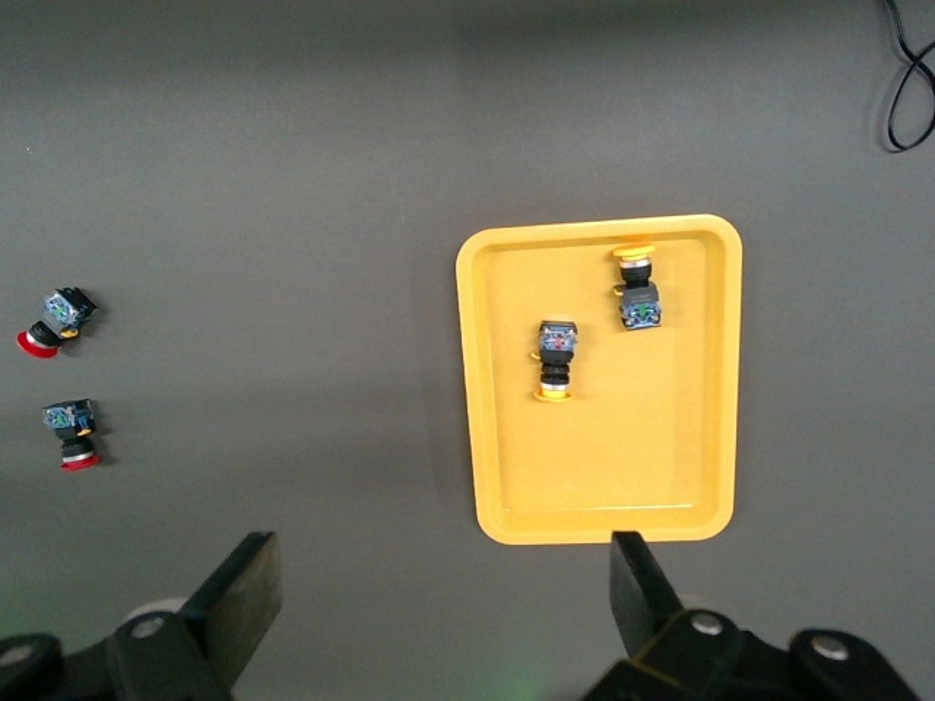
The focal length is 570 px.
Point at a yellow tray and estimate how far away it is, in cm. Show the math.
Position in the image: (631, 456)
Edge pixels: (598, 222), (607, 540)
Span in the image = √((607 - 598)² + (540 - 222)²) = 318 px
Real span ≈ 33.1 cm
Depth = focal length · real span / span in the image = 570 · 33.1 / 318 = 59.3 cm
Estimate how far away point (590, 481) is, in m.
0.61
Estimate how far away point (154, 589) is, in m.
0.70
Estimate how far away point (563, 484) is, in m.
0.62
